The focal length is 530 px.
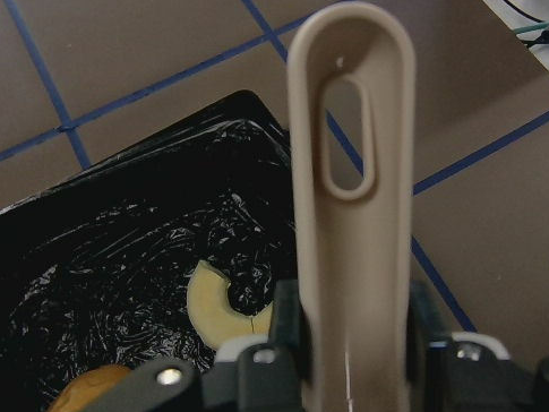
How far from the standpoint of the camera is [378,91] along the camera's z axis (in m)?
0.138

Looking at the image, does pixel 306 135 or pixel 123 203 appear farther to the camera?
pixel 123 203

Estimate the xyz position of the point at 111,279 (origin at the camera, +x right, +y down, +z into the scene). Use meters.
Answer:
(-0.142, 0.064, 0.481)

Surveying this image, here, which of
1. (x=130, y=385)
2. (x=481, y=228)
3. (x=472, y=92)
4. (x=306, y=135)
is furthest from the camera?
(x=472, y=92)

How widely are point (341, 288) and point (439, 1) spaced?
0.522 m

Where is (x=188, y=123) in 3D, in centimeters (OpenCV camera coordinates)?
(-6.9, -6.7, 43.3)

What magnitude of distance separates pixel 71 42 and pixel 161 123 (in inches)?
5.90

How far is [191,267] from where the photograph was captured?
48.0 centimetres

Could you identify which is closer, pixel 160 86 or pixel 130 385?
pixel 130 385

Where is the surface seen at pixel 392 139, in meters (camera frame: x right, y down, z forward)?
(0.031, -0.018, 0.138)

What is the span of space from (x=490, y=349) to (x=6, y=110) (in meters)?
0.577

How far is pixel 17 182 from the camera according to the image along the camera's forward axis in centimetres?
53.9

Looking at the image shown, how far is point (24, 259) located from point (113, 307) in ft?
0.278

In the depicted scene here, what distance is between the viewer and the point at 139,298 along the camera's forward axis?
1.560 feet

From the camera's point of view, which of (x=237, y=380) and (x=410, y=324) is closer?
(x=237, y=380)

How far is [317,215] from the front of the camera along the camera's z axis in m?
0.151

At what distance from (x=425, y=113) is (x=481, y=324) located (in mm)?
214

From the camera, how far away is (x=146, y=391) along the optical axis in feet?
0.334

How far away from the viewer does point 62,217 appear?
0.459 meters

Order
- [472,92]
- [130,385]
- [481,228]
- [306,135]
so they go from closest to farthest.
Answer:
1. [130,385]
2. [306,135]
3. [481,228]
4. [472,92]

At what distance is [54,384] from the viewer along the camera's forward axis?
0.459m

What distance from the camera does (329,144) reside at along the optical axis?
0.529 m

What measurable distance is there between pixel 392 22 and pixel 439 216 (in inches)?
15.53
